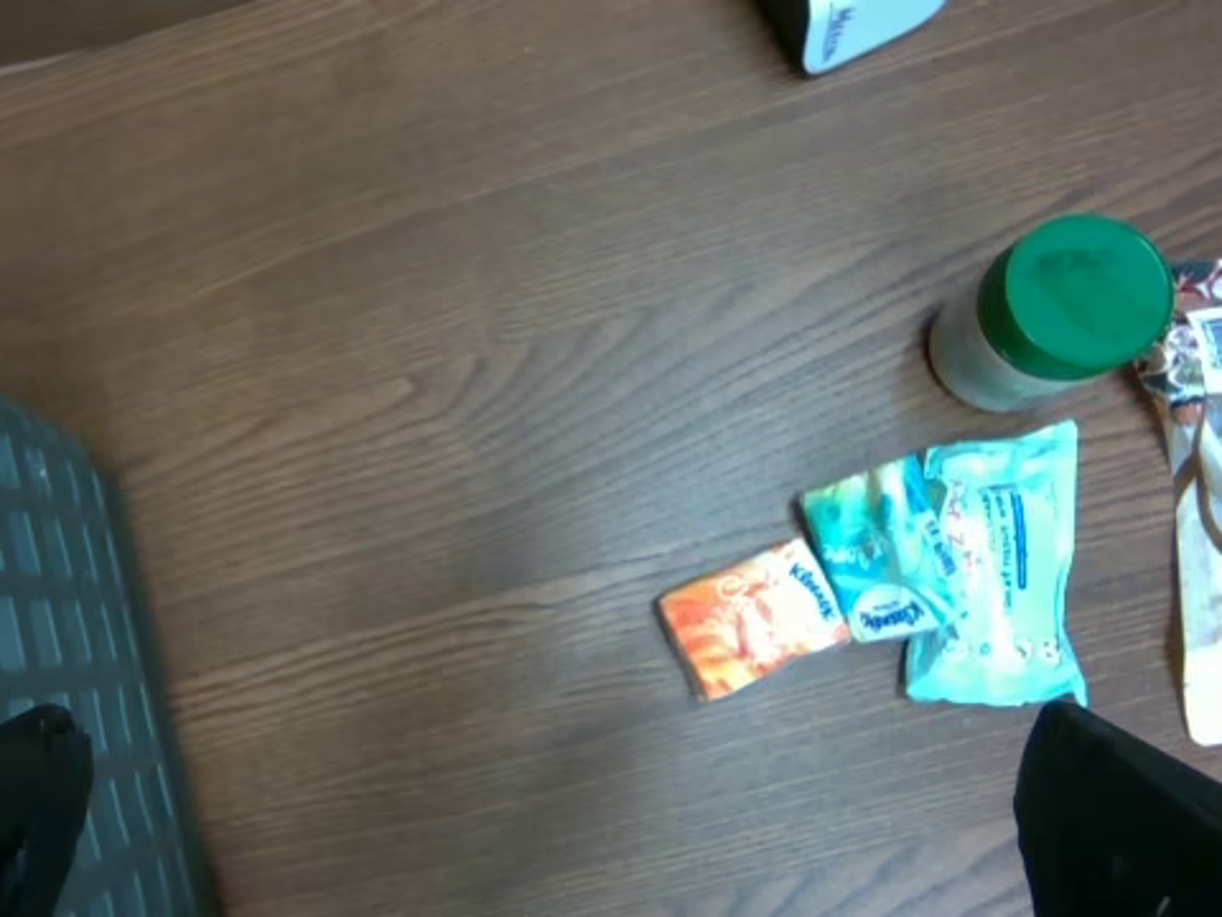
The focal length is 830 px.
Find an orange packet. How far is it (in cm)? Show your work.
Pixel: (754, 615)
Edges: (680, 651), (829, 585)
Span in pixels = √((829 - 680)² + (651 - 585)²) = 163 px
Real span ≈ 7.4 cm
Depth = focal length · real span / span in pixels = 830 · 7.4 / 163 = 37.7 cm
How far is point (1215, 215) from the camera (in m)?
0.416
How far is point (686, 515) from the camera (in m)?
0.415
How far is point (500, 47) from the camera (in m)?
0.470
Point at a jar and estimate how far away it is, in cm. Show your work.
Pixel: (1065, 319)
Edges: (1014, 245), (1082, 381)
Span in pixels = √((1082 - 1014)² + (381 - 245)²) = 152 px
Real span ≈ 6.3 cm
Depth = focal length · real span / span in pixels = 830 · 6.3 / 152 = 34.4 cm
